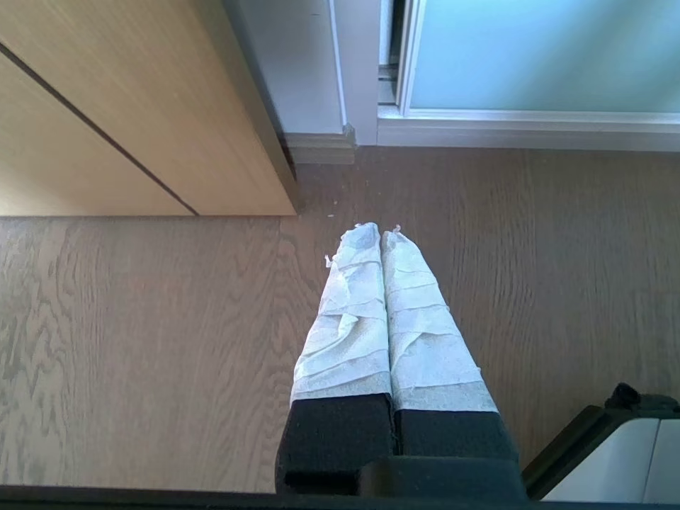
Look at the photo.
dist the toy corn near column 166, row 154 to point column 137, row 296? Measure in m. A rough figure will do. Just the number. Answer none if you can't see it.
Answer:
none
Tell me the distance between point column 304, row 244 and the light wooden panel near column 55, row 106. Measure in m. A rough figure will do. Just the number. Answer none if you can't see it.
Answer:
0.38
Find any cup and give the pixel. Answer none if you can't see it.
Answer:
none
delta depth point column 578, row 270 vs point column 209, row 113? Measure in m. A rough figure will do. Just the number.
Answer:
0.28
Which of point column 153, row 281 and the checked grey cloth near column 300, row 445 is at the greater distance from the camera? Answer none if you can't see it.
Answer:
none
